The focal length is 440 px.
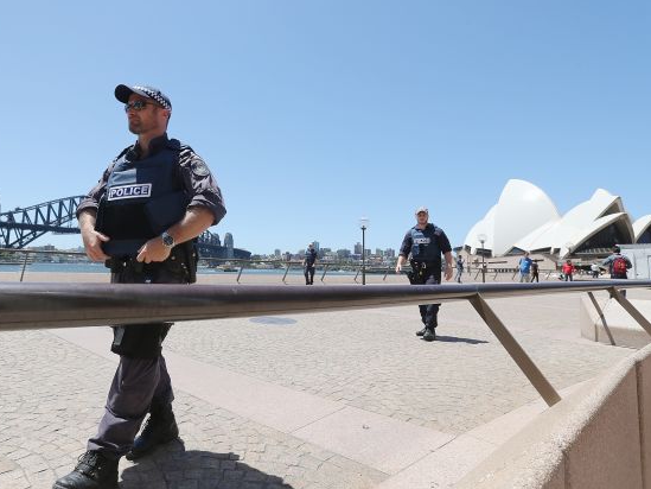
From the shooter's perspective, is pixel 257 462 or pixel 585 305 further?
pixel 585 305

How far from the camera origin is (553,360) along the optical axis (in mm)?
5355

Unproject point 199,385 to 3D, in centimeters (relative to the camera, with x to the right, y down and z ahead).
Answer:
(-109, 121, 378)

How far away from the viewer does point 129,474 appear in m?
2.21

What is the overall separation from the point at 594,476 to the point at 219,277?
21054 millimetres

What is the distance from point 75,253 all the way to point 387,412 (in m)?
13.3

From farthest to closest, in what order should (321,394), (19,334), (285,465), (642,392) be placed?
(19,334) > (321,394) > (285,465) > (642,392)

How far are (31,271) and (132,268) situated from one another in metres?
16.0

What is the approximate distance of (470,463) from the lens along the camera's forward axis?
2.39m

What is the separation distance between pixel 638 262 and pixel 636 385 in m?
26.6

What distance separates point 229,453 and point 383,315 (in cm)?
708

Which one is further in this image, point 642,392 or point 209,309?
point 642,392

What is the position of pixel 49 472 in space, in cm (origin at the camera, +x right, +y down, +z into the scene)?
(-139, 114, 216)

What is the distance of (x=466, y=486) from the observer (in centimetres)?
114

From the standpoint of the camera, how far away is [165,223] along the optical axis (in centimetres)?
216

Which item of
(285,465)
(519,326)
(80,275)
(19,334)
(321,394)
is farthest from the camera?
(80,275)

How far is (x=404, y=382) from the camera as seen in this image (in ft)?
13.5

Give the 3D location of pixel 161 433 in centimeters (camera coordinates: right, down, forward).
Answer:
(-94, 108, 250)

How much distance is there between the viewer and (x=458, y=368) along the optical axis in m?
4.73

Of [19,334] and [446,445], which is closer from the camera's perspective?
[446,445]

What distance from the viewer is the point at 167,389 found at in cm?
253

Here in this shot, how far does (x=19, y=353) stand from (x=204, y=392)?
250cm

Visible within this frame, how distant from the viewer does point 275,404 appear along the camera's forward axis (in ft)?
11.0
